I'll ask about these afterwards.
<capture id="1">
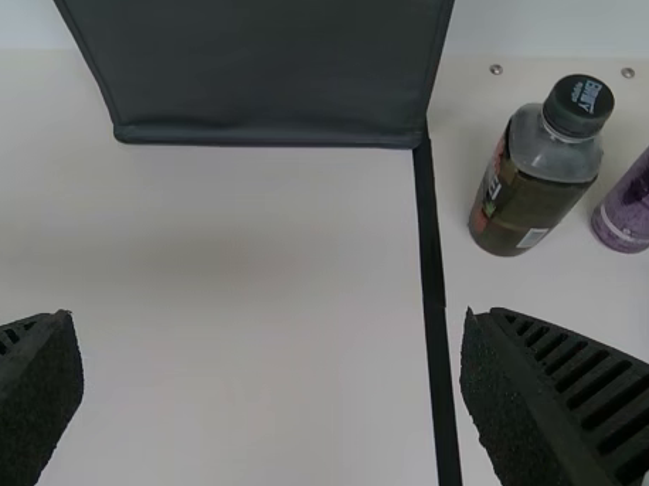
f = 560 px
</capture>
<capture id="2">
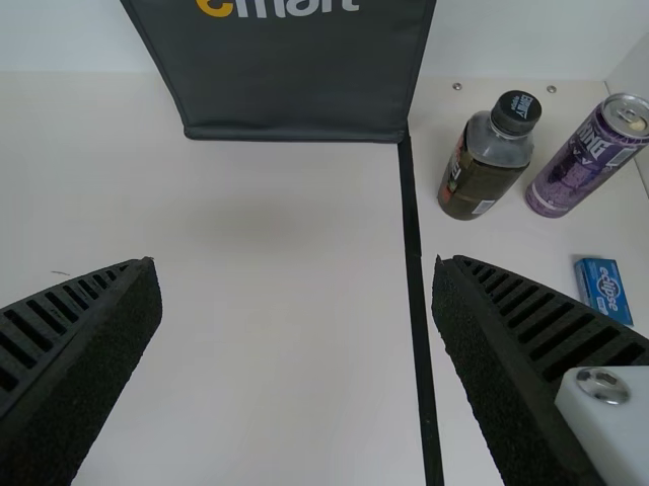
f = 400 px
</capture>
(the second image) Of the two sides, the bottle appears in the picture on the right.
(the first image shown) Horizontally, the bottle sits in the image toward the right.
